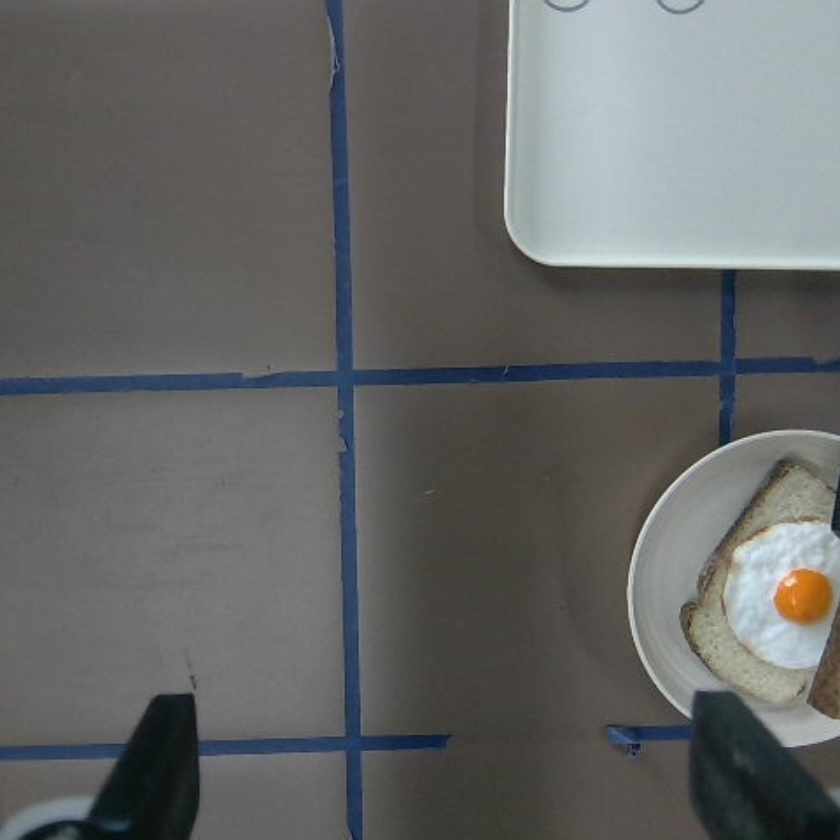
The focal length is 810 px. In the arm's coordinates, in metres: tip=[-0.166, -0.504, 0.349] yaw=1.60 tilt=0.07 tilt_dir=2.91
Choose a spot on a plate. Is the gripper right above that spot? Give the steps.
Plate: at (706, 499)
Where the gripper would land: (388, 490)
Offset right in the picture ~ 0.200 m
Offset up in the picture ~ -0.011 m
Picture right, in the arm's axes = (cos(yaw), sin(yaw)) = (cos(1.60), sin(1.60)) = (-0.029, 1.000)
Picture up, in the arm's axes = (-sin(yaw), cos(yaw)) = (-1.000, -0.029)
Move = offset right * picture right + offset up * picture up = 0.200 * (-0.029, 1.000) + (-0.011) * (-1.000, -0.029) = (0.005, 0.200) m
Goal = tip + move = (-0.166, -0.504) + (0.005, 0.200) = (-0.161, -0.304) m
Length of the move = sqrt(0.005**2 + 0.200**2) = 0.200 m
Lined up (within 0.02 m)? 0.200 >= 0.02, so no
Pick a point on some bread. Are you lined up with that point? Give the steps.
Bread: at (791, 494)
Where the gripper would land: (388, 490)
Offset right in the picture ~ 0.246 m
Offset up in the picture ~ -0.007 m
Picture right, in the arm's axes = (cos(yaw), sin(yaw)) = (cos(1.60), sin(1.60)) = (-0.029, 1.000)
Picture up, in the arm's axes = (-sin(yaw), cos(yaw)) = (-1.000, -0.029)
Move = offset right * picture right + offset up * picture up = 0.246 * (-0.029, 1.000) + (-0.007) * (-1.000, -0.029) = (0.000, 0.246) m
Goal = tip + move = (-0.166, -0.504) + (0.000, 0.246) = (-0.166, -0.258) m
Length of the move = sqrt(0.000**2 + 0.246**2) = 0.246 m
Lined up (within 0.02 m)? 0.246 >= 0.02, so no
